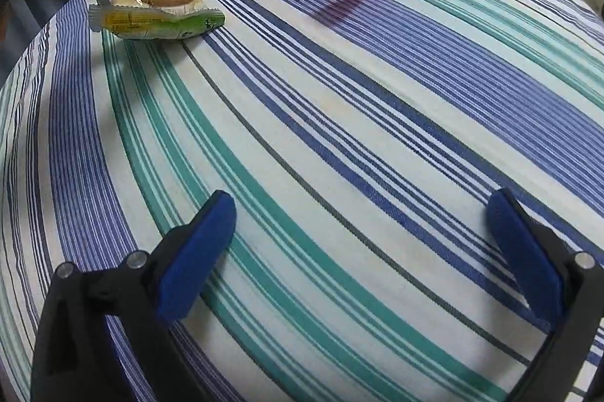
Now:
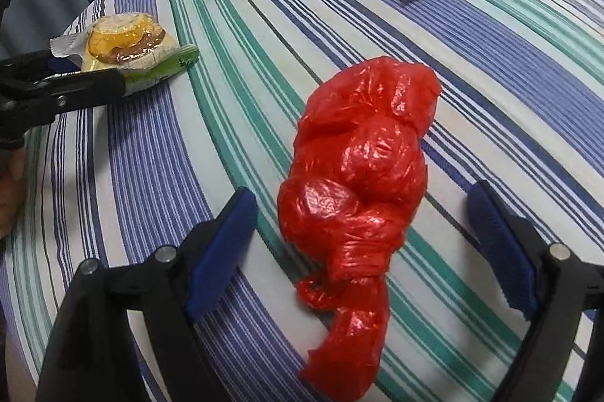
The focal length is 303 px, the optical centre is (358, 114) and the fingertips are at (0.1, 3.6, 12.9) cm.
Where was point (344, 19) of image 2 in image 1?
[240, 21]
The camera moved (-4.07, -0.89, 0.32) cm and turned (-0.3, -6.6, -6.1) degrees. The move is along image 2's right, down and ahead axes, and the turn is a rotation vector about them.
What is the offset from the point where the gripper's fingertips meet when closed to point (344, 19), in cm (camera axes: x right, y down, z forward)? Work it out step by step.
Match in image 1: (240, 21)
Lens distortion: too large to triangulate
Depth by eye ~ 18.9 cm
Right of the camera ~ -0.9 cm
Down from the camera ~ -6.1 cm
Offset = (right, down, depth) - fingertips = (-0.9, -6.1, 18.9) - (0.1, 3.6, 12.9) = (-1.0, -9.7, 6.0) cm
Would closing now pinch that exact spot? no
